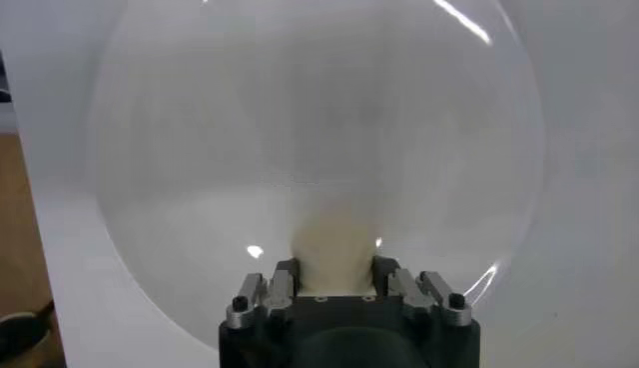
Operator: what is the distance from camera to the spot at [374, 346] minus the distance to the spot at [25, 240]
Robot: -31.5 in
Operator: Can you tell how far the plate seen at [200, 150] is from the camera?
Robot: 9.2 in
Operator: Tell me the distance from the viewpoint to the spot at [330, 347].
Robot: 5.0 in
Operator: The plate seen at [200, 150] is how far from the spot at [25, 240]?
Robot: 40.9 in
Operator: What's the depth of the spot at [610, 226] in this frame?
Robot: 11.2 in
